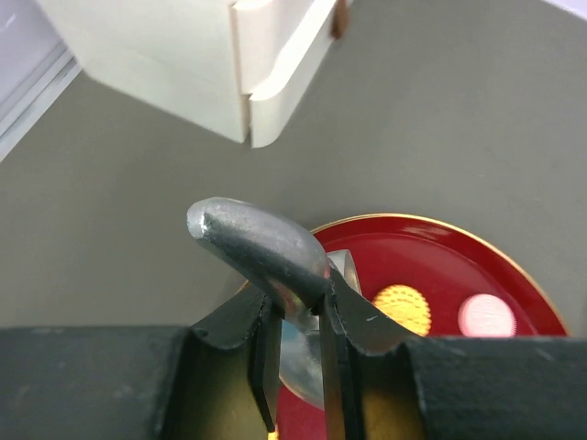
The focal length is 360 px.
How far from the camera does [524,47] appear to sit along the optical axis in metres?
0.40

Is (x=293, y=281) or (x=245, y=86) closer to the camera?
(x=293, y=281)

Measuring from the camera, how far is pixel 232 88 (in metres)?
0.25

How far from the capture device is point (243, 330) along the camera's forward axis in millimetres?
77

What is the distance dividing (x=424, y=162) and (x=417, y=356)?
1.104 ft

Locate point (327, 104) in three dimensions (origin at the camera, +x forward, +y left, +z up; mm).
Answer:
(351, -29, 114)

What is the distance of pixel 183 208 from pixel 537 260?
32.3cm

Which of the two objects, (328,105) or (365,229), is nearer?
(365,229)

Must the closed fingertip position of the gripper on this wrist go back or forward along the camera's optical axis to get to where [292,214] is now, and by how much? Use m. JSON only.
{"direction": "forward", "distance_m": 0.167}

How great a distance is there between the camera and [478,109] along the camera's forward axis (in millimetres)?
367

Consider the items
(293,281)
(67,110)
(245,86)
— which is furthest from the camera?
(67,110)

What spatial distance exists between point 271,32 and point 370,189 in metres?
0.16

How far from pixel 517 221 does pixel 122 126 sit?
378 millimetres

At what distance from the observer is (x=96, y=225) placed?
297 mm

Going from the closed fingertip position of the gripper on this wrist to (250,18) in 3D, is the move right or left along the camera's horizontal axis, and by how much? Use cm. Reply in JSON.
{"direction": "left", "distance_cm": 2.7}

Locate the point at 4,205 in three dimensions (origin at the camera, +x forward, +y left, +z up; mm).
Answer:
(295, 245, 12)

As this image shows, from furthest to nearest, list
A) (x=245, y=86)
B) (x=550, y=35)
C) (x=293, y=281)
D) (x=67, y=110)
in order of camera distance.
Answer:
(x=550, y=35)
(x=67, y=110)
(x=245, y=86)
(x=293, y=281)

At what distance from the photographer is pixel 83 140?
317mm

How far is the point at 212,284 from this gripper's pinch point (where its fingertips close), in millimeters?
163

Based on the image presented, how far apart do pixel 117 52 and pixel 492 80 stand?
0.36 m

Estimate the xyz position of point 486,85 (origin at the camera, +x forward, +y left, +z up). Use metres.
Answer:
(0.377, -0.200, 0.143)

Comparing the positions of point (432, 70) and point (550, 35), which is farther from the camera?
point (550, 35)

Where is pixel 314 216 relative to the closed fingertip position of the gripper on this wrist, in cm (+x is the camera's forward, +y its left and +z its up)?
(16.8, -1.3, 2.3)

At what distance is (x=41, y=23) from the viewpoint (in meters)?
0.35

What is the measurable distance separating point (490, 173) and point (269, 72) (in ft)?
0.77

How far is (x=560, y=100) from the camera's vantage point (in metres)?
0.38

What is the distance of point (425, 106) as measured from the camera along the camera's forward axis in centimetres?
36.2
